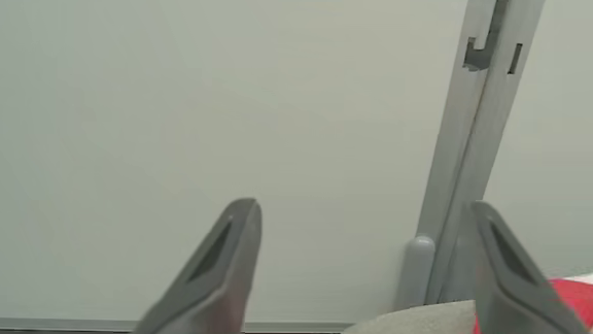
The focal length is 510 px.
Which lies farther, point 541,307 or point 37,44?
point 37,44

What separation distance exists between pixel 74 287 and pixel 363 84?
17.62 inches

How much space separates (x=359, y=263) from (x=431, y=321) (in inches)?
11.27

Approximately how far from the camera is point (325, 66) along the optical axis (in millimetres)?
551

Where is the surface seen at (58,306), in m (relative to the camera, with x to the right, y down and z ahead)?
(-0.309, 0.183, 0.681)

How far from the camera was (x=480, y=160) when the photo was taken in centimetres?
61.3

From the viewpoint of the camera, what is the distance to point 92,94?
0.551 metres

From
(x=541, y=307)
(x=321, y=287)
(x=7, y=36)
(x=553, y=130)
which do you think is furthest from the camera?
(x=321, y=287)

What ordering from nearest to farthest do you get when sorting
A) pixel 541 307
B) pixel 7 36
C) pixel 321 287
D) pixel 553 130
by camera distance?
pixel 541 307, pixel 7 36, pixel 553 130, pixel 321 287

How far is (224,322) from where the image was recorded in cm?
8.8

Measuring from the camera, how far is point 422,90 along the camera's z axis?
22.47 inches

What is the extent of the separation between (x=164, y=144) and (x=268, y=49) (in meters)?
0.160

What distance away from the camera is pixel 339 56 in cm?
54.6

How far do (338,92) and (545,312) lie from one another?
501 millimetres

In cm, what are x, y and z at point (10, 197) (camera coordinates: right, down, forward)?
(-32.5, 3.6, 60.3)

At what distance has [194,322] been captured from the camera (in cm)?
8.1

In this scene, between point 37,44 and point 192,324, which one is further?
point 37,44

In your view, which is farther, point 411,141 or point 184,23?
point 411,141

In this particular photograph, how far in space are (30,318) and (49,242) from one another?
129mm

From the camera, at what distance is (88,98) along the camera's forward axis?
21.76 inches

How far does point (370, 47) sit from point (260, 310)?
1.265ft

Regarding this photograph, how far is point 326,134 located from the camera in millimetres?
586

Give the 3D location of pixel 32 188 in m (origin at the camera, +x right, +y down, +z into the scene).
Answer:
(-0.298, 0.025, 0.598)
